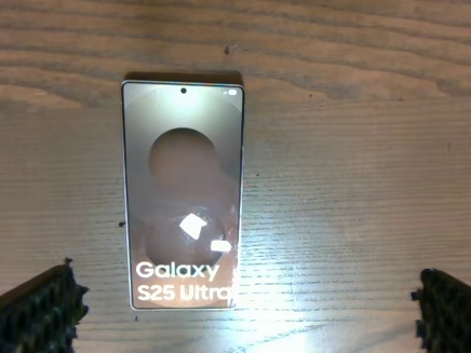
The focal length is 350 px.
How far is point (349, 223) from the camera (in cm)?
26.6
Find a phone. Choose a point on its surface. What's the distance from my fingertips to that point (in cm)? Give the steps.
Where the fingertips would meet: at (254, 288), depth ≈ 9.5 cm
Phone: at (184, 113), depth ≈ 22.2 cm
Ahead = object depth − fingertip depth = 22.2 − 9.5 = 12.7 cm
Right of the fingertips ≈ -4.6 cm
Down from the fingertips ≈ -6.6 cm
Total distance = √(ahead² + right² + down²) = √(12.7² + (-4.6)² + (-6.6)²) = 15.0 cm
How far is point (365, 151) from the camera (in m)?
0.253
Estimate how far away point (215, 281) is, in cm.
25.3
